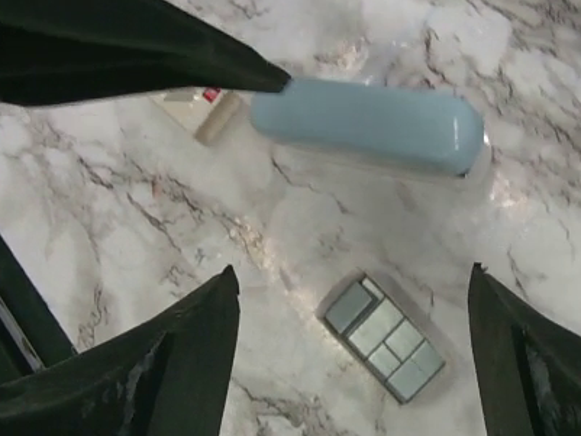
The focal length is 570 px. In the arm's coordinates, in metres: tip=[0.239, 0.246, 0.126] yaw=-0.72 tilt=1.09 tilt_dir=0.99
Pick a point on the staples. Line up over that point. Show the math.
Staples: pixel (384, 336)
Spot straight below the gripper: (426, 302)
Error right in the picture ≈ -0.018 m
Error up in the picture ≈ -0.014 m
Picture right, in the arm's axes = (cos(yaw), sin(yaw)) = (cos(-0.72), sin(-0.72)) = (0.752, -0.659)
Picture up, in the arm's axes = (-sin(yaw), cos(yaw)) = (0.659, 0.752)
Move = error right · picture right + error up · picture up = -0.018 · (0.752, -0.659) + (-0.014) · (0.659, 0.752) = (-0.023, 0.001) m
New position = tip + move = (0.239, 0.246) + (-0.023, 0.001) = (0.216, 0.247) m
Distance to move = √((-0.023)² + 0.001²) = 0.023 m
Lined up before the move (within 0.02 m)? 0.023 ≥ 0.02, so no
